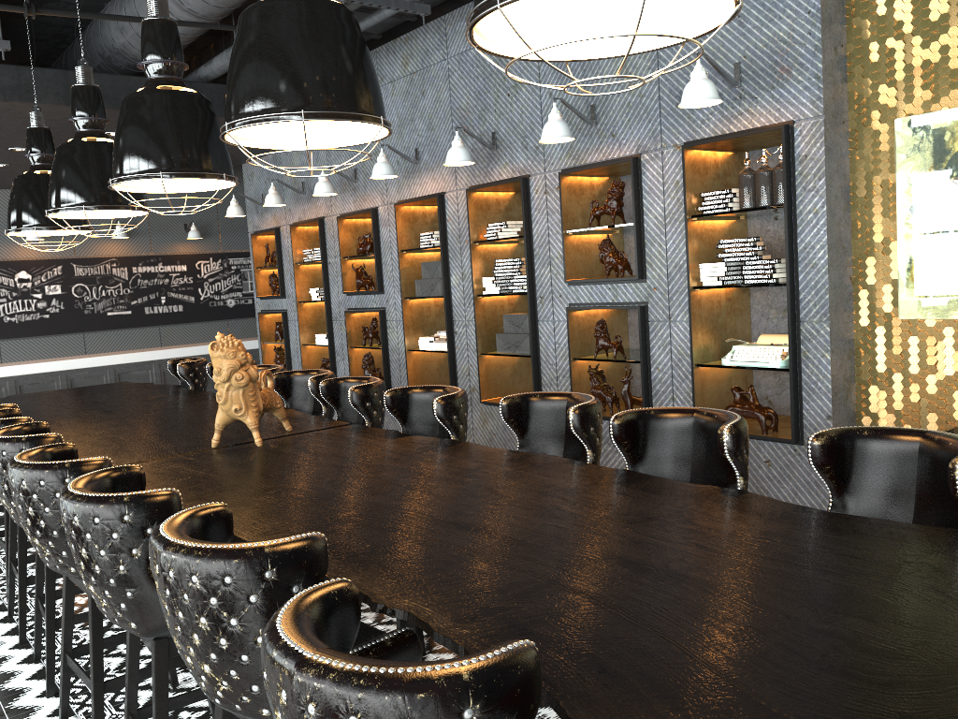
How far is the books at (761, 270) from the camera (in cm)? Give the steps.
Edge pixels: (742, 270), (786, 270)
Real size ~ 26.6 cm
Size in pixels = 786 - 742 = 44 px
Focal length ~ 830 px
Depth = focal length * real size / size in pixels = 830 * 26.6 / 44 = 501.8 cm
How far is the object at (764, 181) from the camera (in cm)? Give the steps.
Edge pixels: (764, 148), (764, 207)
Real size ~ 34.8 cm
Size in pixels = 207 - 148 = 59 px
Depth = focal length * real size / size in pixels = 830 * 34.8 / 59 = 489.6 cm
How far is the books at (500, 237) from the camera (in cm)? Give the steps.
Edge pixels: (485, 238), (519, 235)
Real size ~ 28.6 cm
Size in pixels = sqrt((519 - 485)**2 + (238 - 235)**2) = 34 px
Depth = focal length * real size / size in pixels = 830 * 28.6 / 34 = 698.2 cm
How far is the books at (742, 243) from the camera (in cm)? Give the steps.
Edge pixels: (717, 242), (763, 243)
Real size ~ 28.5 cm
Size in pixels = sqrt((763 - 717)**2 + (243 - 242)**2) = 46 px
Depth = focal length * real size / size in pixels = 830 * 28.5 / 46 = 514.2 cm
